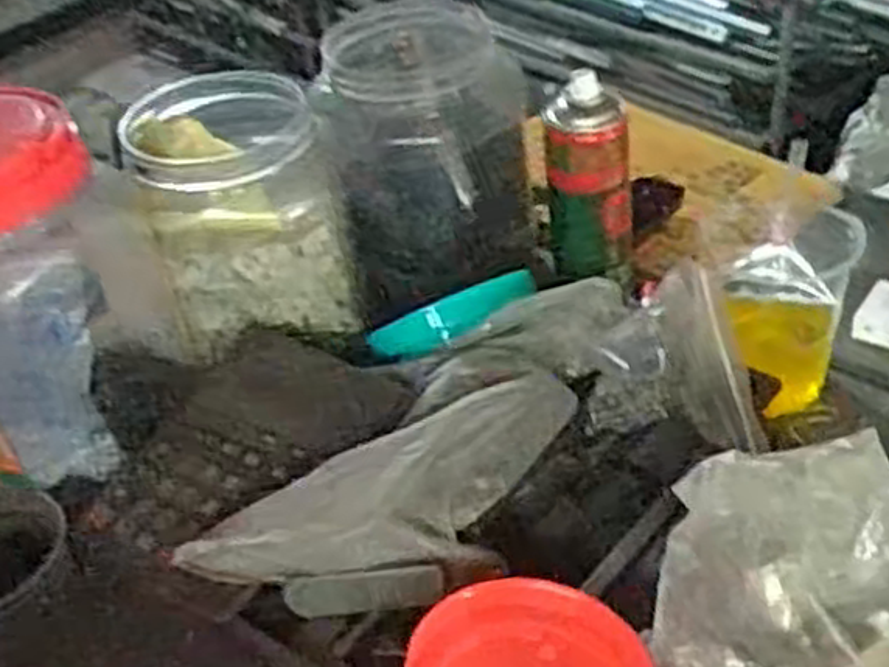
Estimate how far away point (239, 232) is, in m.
0.774
